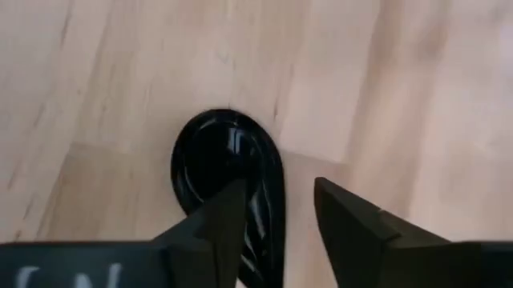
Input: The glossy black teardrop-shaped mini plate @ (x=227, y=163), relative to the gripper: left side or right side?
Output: Left
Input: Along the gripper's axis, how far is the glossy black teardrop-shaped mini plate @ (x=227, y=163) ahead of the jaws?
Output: Roughly 0.6 cm
